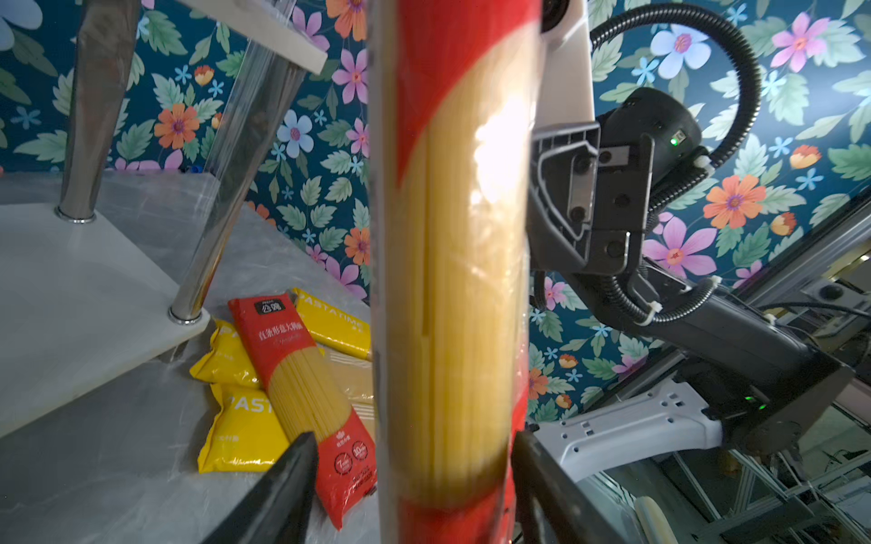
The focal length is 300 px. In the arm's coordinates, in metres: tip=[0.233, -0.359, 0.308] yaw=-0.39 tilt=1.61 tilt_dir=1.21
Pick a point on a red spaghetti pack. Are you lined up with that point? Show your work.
Red spaghetti pack: pixel (276, 338)
Where the gripper would land if it went straight down: (415, 450)
Offset right in the picture ≈ -0.065 m
Offset up in the picture ≈ 0.274 m
Picture right, in the arm's axes = (cos(yaw), sin(yaw)) = (cos(-0.39), sin(-0.39)) = (0.925, -0.380)
Picture up, in the arm's axes = (-sin(yaw), cos(yaw)) = (0.380, 0.925)
Move = offset right * picture right + offset up * picture up = -0.065 * (0.925, -0.380) + 0.274 * (0.380, 0.925) = (0.044, 0.278) m
Target = tip + move = (0.233, -0.359) + (0.044, 0.278) = (0.277, -0.081) m
Distance to move = sqrt(0.044^2 + 0.278^2) = 0.281 m
Lined up (within 0.02 m)? 0.281 >= 0.02, so no
